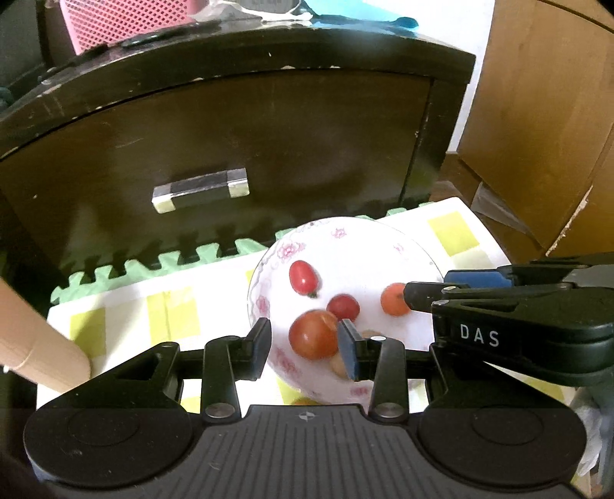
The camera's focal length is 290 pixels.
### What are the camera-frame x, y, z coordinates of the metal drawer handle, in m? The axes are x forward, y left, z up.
(0.244, 0.071, 0.066)

